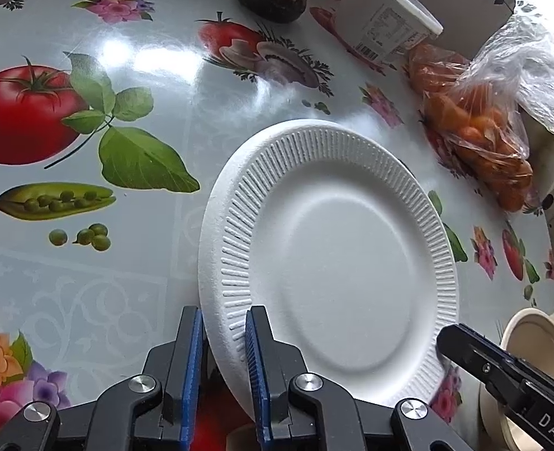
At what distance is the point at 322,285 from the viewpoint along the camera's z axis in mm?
164

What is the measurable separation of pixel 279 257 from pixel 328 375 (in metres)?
0.060

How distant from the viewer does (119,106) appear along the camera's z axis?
0.513 feet

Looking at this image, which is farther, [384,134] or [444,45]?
[444,45]

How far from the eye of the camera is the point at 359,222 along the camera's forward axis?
19.3cm

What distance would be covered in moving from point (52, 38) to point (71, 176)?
0.104m

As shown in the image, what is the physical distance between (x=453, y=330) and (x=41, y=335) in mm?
209

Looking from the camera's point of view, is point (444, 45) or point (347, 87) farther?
point (444, 45)

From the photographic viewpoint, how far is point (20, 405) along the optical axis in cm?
8.4

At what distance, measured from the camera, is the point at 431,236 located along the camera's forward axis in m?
0.214

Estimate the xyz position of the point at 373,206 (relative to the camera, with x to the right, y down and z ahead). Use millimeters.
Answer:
(59, -11, 205)

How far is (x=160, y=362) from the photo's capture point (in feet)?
0.275

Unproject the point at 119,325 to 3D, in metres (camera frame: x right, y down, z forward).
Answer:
(-0.059, 0.039, 0.117)

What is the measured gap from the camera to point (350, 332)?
0.536 ft

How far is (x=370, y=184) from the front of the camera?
20.4 centimetres

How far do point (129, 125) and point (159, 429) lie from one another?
0.141m

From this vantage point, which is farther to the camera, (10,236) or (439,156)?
(439,156)
